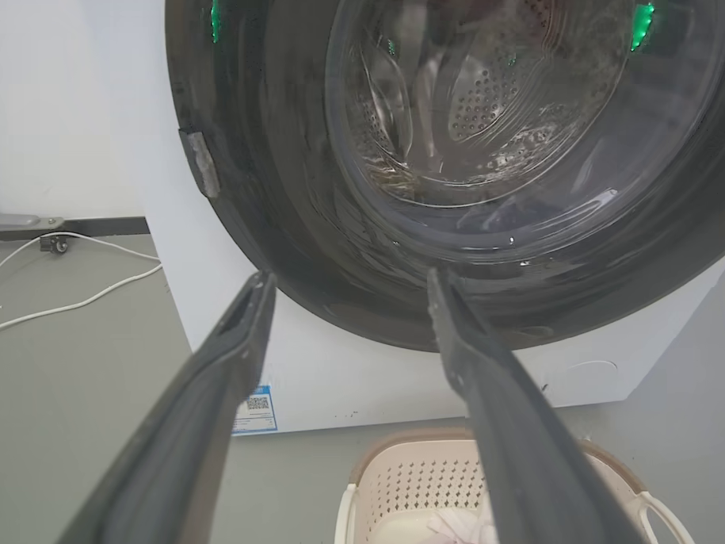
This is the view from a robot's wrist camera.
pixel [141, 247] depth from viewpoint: 988 millimeters
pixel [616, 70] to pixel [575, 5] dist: 71 millimeters
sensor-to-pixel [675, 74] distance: 300 millimeters
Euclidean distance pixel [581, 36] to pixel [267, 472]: 626 millimeters
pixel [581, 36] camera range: 310 millimeters
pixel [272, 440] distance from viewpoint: 591 millimeters
